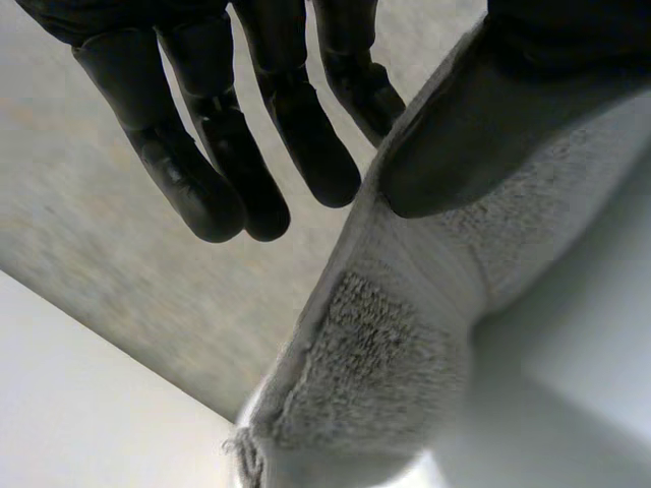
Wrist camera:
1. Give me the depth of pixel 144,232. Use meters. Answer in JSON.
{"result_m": 0.685}
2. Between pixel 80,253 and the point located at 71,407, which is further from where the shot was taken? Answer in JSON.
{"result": "pixel 80,253"}
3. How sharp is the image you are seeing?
It is somewhat soft, with the mottled background looking blurred.
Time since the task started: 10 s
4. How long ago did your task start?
10 seconds ago
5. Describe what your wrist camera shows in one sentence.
Black robotic fingers are at the top of the view, with the thumb against a grey, towel-like cloth that hangs over a white surface, and a mottled beige-grey surface lies behind.
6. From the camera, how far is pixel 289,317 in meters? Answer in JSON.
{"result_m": 0.749}
